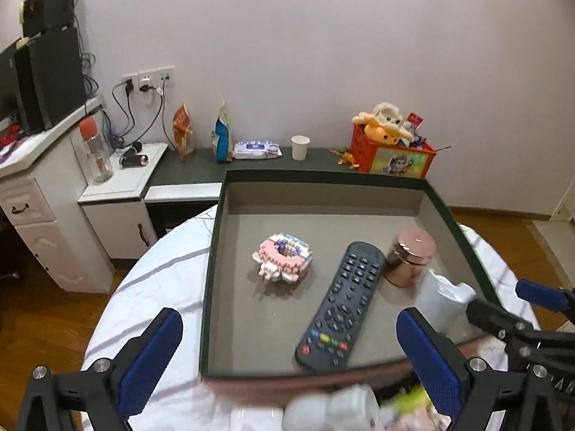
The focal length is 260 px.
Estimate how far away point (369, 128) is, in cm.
88.2
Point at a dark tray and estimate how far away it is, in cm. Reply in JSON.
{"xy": [323, 178], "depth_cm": 31.8}
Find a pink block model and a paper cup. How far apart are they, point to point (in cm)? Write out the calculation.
Pink block model: at (283, 257), depth ≈ 24.9 cm
Paper cup: at (301, 148), depth ≈ 100.7 cm
Offset across the image ≈ 38.1 cm
Depth offset = 100.7 - 24.9 = 75.8 cm
Distance = sqrt(offset across the image^2 + depth offset^2) = sqrt(38.1^2 + 75.8^2) = 84.8 cm
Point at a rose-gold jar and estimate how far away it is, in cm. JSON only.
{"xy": [411, 259], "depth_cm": 23.6}
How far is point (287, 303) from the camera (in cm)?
24.6
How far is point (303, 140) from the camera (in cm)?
100.5
